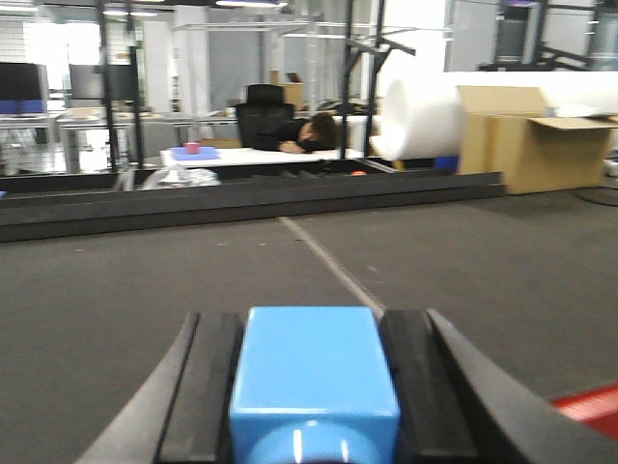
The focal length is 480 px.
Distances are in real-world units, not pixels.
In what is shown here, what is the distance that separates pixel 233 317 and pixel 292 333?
0.056 feet

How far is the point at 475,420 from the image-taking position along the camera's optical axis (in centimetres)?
8.0

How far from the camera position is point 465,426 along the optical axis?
8.2cm

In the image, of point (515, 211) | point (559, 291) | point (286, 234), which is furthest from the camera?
point (515, 211)

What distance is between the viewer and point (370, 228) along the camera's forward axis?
1.171 m

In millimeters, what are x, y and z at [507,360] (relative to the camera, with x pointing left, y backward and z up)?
(-277, -672, -201)

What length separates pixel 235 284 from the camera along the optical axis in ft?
2.845

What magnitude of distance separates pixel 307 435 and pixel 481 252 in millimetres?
1020

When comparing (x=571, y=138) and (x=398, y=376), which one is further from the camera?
(x=571, y=138)

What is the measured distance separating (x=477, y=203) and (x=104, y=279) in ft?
3.271

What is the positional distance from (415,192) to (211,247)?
68.5cm

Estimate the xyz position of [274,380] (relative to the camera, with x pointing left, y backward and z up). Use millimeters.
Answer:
(6, -85, -29)

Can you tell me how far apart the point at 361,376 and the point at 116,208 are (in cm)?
121.4

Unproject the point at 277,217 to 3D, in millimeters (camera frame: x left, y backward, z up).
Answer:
(80, -1241, -4)

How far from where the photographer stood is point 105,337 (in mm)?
699

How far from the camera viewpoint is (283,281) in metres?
0.883

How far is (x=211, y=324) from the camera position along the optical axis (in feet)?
0.351

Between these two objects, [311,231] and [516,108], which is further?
[516,108]

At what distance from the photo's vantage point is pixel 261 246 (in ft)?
3.466

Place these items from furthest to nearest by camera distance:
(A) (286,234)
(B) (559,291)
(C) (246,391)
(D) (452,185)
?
(D) (452,185) > (A) (286,234) > (B) (559,291) > (C) (246,391)

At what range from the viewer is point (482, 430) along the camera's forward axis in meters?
0.077

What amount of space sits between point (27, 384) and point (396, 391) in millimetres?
643

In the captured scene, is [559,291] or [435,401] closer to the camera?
[435,401]
